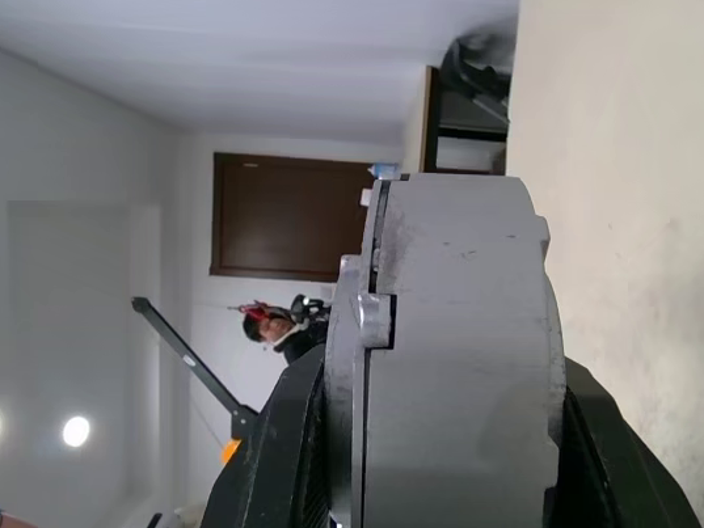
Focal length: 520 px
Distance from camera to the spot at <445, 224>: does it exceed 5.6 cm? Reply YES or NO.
YES
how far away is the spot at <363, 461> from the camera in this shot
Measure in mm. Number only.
67
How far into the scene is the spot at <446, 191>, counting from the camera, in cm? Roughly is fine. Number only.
9
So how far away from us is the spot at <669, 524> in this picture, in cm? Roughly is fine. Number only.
6
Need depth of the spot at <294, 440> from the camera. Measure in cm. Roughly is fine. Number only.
7
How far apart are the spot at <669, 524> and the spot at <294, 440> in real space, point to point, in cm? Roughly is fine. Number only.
5
